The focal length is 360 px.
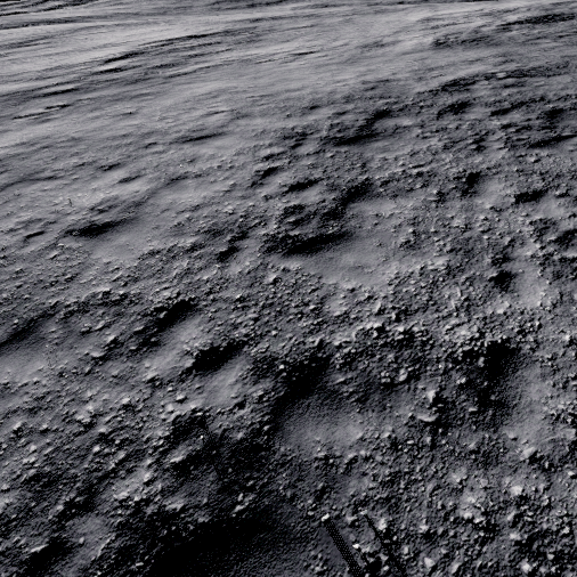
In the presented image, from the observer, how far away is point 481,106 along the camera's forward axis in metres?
9.24

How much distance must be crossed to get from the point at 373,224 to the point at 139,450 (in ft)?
15.1

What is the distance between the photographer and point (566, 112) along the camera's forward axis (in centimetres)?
839

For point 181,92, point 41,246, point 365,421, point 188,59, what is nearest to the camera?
point 365,421

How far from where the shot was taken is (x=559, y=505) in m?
3.08

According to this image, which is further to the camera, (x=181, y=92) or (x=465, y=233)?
(x=181, y=92)

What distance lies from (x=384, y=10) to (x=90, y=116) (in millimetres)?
28451

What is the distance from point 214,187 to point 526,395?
6.52 meters

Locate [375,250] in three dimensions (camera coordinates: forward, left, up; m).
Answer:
(5.59, -1.37, 0.60)

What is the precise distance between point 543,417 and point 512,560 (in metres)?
1.32

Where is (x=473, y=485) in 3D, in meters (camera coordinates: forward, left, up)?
(3.28, -1.68, -1.78)

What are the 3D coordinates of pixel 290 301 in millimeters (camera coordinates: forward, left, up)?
(5056, -36, -174)

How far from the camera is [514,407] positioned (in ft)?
12.0

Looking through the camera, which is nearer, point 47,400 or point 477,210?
point 47,400

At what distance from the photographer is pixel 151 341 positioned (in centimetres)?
493

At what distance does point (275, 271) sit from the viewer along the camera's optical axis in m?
5.54

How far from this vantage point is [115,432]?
414cm

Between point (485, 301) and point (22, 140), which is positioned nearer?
point (485, 301)

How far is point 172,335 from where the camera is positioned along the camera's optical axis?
4.94 meters

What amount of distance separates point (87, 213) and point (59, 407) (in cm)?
451

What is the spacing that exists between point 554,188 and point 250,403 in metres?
6.30

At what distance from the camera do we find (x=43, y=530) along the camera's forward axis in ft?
11.8

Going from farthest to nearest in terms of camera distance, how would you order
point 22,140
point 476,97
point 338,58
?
point 338,58 → point 22,140 → point 476,97
